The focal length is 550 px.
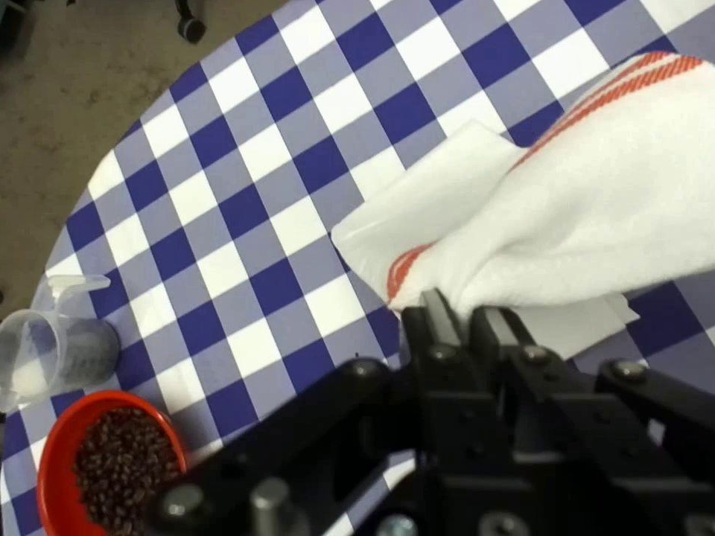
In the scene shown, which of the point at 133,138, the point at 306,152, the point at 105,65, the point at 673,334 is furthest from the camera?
the point at 105,65

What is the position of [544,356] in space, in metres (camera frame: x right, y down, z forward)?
(0.044, 0.021, 0.129)

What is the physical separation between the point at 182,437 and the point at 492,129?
0.404 metres

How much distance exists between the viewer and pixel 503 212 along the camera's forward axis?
0.548ft

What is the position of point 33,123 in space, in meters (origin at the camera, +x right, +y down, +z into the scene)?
(-1.001, -0.448, 1.678)

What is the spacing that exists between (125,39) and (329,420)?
177.3 cm

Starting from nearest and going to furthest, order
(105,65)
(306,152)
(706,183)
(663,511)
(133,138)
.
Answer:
(663,511) → (706,183) → (306,152) → (133,138) → (105,65)

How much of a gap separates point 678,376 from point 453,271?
31.6 centimetres

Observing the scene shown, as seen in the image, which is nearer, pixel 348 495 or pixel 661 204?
pixel 348 495

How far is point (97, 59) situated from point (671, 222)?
1.795 m

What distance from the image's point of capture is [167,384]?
0.541m

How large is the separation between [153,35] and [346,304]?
139.7cm

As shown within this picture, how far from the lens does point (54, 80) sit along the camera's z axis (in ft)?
5.460

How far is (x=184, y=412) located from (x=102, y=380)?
0.098 meters

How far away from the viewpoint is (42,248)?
161.8cm

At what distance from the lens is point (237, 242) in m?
0.532

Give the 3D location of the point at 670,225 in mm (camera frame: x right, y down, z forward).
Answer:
(94, -13, 165)

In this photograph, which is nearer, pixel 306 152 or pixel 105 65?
pixel 306 152

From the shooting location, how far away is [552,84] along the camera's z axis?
44.7 centimetres

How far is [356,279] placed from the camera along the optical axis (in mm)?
487

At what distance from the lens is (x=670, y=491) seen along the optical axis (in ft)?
0.260

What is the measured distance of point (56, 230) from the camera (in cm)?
160.5

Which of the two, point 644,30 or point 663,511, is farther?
point 644,30
